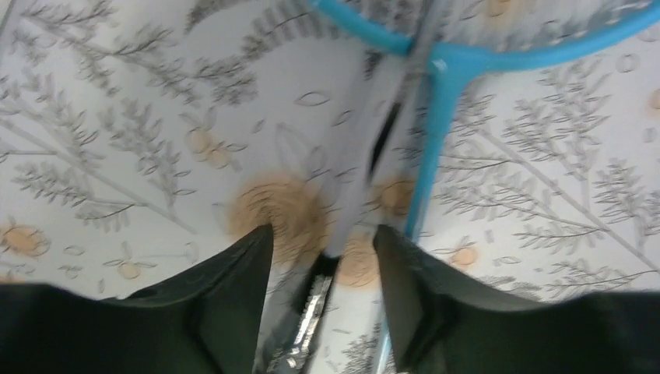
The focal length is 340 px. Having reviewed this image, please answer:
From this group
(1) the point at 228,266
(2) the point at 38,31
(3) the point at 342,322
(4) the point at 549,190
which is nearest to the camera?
(1) the point at 228,266

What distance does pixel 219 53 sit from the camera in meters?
0.121

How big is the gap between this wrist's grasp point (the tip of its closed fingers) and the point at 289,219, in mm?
17

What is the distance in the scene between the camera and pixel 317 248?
154mm

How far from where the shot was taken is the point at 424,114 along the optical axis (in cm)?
13.0

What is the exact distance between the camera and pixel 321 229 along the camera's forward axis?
151 millimetres

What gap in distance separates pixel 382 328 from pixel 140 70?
161 millimetres

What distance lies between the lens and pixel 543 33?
118mm

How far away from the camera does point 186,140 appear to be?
0.134m

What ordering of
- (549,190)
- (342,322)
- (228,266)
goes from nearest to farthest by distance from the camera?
1. (228,266)
2. (549,190)
3. (342,322)

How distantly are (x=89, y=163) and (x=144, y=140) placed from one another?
2.7cm

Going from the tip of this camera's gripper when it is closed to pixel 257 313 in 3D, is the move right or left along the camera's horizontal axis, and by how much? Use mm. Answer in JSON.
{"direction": "left", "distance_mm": 20}

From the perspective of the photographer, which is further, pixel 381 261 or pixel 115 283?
pixel 115 283

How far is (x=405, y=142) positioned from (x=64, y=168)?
0.142m

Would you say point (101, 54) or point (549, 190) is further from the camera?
point (549, 190)

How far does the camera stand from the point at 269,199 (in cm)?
14.5

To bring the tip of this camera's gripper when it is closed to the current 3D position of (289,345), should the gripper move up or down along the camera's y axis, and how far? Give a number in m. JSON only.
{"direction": "down", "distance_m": 0.064}

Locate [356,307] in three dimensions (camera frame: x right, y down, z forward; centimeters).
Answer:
(1.2, 5.9, 16.9)

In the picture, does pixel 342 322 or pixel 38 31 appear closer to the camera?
pixel 38 31

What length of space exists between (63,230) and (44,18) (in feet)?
0.290

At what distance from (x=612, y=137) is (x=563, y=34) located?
0.049 metres

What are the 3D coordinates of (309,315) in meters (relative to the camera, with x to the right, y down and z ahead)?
(-0.011, 0.064, 0.170)

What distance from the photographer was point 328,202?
5.72 inches

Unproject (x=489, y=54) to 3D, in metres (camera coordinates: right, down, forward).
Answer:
(0.056, -0.048, 0.117)

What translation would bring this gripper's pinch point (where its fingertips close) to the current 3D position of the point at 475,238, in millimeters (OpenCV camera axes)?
(68, 3, 4)

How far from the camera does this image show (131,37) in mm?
119
